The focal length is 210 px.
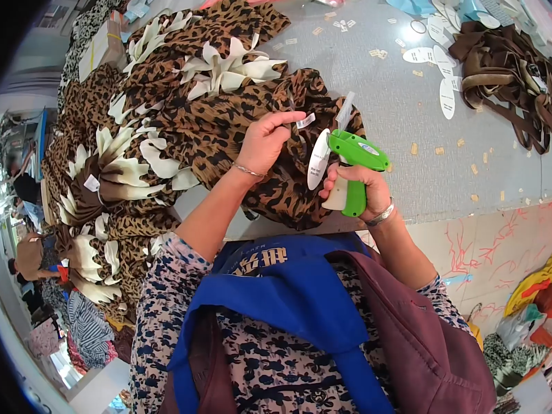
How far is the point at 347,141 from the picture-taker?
0.30 m

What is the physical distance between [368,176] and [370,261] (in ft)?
0.42

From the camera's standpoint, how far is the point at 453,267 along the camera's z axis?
39.69 inches

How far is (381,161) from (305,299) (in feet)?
0.76

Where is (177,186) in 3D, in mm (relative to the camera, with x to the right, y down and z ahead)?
(-219, -46, 436)

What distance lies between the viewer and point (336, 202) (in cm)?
31.4

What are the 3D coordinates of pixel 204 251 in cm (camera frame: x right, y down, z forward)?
(-10.3, 6.2, 28.9)

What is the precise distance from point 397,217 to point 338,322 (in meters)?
0.22

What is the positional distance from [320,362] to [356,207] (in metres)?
0.23

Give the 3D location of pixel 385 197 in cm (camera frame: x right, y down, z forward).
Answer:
(16.8, -1.6, 29.8)

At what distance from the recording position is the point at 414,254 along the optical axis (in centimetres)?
29.6

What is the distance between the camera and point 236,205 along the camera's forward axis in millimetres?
308

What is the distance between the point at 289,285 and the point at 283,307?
47mm

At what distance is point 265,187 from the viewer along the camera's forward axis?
36.3 cm

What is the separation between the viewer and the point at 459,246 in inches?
38.88

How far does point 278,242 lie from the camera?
0.35 metres

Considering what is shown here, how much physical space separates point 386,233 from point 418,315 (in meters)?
0.18

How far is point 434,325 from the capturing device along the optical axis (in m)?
0.13
